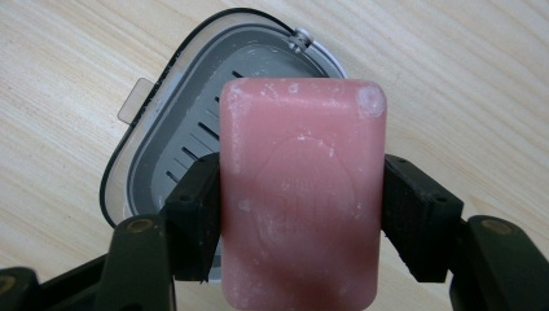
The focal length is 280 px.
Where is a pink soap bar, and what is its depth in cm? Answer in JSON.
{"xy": [303, 125], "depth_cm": 8.1}
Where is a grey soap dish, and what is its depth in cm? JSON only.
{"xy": [241, 44], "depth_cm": 14.7}
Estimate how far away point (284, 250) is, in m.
0.085
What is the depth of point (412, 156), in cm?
18.4
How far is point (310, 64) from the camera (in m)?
0.144
